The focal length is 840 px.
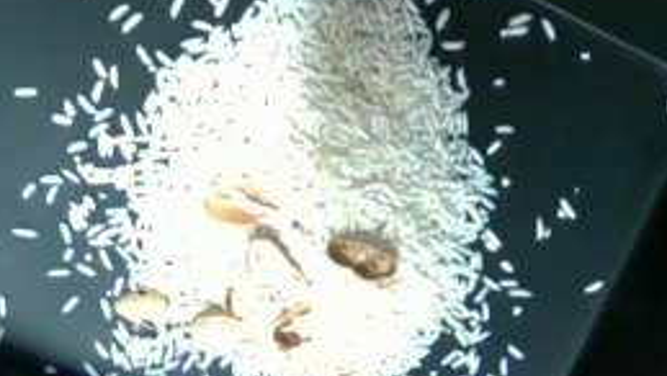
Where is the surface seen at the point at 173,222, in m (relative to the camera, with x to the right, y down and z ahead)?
(-0.047, 0.010, 0.243)

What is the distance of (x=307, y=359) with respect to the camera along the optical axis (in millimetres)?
249

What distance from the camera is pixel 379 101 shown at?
0.24 m

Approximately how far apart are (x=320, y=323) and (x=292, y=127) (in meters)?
0.06

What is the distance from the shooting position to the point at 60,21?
0.24 meters

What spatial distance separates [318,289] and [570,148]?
0.285ft

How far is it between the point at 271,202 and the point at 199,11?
5.9cm

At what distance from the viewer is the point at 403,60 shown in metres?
0.24

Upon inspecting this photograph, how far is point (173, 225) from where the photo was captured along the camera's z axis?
24.3cm

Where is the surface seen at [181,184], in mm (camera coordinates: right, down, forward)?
(-44, -1, 242)

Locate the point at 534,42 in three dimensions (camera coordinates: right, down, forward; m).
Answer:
(0.059, -0.043, 0.250)

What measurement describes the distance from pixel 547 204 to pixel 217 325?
0.10 meters

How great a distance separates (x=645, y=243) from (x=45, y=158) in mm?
181

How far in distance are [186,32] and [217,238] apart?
0.06 meters

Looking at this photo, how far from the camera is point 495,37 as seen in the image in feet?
0.82

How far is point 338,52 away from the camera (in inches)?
9.52

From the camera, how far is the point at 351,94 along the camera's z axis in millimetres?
242

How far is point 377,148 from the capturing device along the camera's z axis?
243 mm
